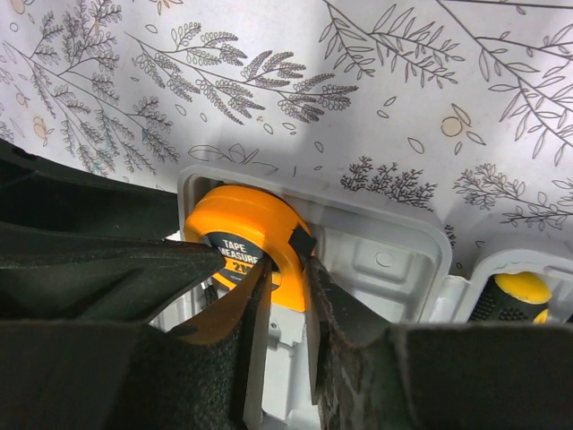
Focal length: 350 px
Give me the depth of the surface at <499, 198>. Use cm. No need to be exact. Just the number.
13

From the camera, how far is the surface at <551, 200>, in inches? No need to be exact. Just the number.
5

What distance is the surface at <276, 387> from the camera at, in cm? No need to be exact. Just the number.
21

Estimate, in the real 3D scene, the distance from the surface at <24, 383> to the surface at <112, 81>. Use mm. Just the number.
185

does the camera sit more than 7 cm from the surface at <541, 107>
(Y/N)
Y

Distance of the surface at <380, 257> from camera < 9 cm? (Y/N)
N

